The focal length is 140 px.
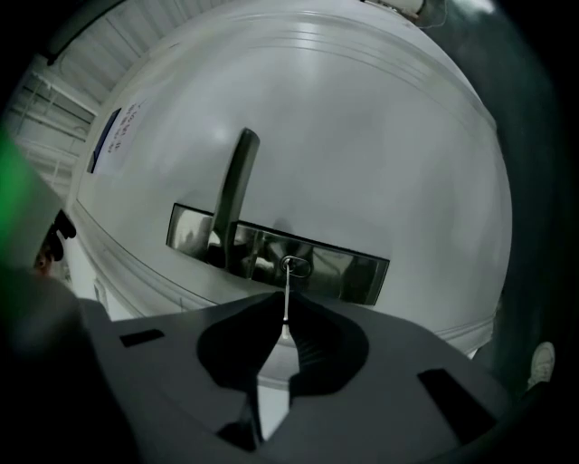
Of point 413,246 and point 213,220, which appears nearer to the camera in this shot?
point 213,220

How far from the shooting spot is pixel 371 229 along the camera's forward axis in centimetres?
17.0

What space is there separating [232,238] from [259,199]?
0.07 metres

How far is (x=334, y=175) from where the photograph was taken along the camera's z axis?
0.17 m

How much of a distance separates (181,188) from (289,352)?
1.006 feet

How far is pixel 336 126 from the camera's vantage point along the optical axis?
17.3cm

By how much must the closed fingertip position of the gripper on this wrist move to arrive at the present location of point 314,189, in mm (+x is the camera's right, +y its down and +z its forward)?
(38, -103, 67)

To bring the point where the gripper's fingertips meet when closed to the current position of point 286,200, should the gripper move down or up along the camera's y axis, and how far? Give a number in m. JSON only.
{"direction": "up", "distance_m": 0.089}

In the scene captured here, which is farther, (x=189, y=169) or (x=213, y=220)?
(x=189, y=169)

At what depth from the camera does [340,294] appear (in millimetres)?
163

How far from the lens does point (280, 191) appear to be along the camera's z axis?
17.4cm

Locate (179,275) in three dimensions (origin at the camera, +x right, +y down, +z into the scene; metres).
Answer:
(-0.180, 0.077, 0.180)

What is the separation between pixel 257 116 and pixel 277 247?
0.669 ft

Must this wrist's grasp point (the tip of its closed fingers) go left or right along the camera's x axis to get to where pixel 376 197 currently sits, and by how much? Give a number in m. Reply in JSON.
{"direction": "right", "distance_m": 0.127}

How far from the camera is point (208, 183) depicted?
0.18 meters

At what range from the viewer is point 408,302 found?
6.55 inches

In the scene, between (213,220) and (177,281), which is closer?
(213,220)

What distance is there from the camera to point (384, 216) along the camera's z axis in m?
0.17

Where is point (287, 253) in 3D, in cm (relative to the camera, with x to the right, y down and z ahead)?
(-0.4, 3.1, 16.6)

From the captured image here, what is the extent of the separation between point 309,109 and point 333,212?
0.556 feet

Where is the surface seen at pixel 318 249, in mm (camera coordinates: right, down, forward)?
(35, 26, 166)

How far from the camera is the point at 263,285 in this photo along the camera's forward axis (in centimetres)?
17.6

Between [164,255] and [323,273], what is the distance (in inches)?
10.07

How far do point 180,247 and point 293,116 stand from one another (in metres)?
0.26

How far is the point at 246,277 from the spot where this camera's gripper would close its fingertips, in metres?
0.08
